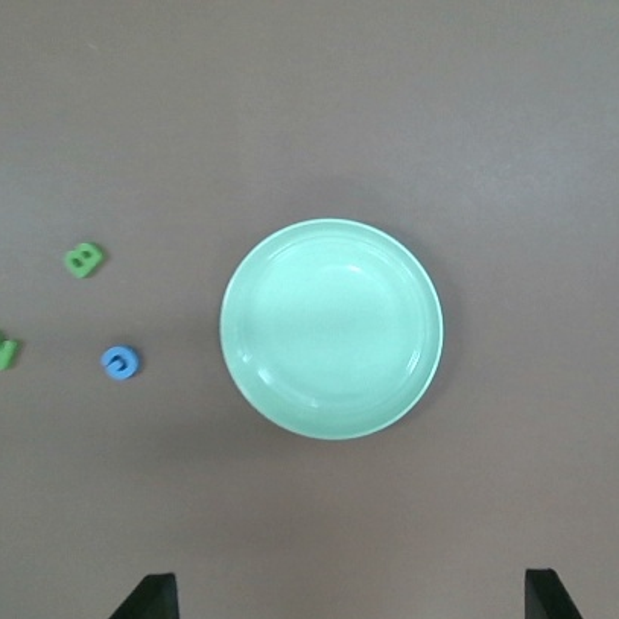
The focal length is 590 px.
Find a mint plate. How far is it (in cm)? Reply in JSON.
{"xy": [332, 329], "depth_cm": 54.6}
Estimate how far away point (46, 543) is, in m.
0.603
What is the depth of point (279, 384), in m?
0.553
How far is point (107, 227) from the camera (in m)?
0.532
